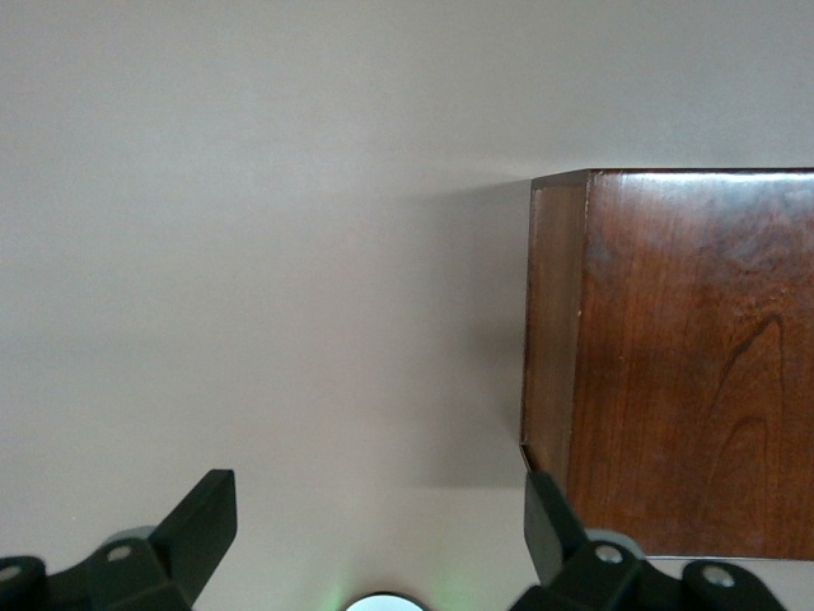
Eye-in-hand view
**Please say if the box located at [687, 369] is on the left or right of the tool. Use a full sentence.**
In the photo, the box located at [687, 369] is found to the right of the gripper.

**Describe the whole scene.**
A glossy, reddish-brown wooden object with visible grain stands out against a plain pale surface, casting a soft shadow to its left. Two dark gripper fingers reach in from the bottom corners. Between them, at the bottom edge, is part of a bright round shape with a faint green glow around it.

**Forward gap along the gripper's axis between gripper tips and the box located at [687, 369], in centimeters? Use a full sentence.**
The box located at [687, 369] lies ahead of the gripper tips, along the gripper axis, by 24.6 cm.

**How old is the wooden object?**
The photo can't show how old it is.

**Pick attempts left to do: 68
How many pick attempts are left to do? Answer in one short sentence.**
There are 68 pick attempts left to do.

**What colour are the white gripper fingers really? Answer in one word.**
Black

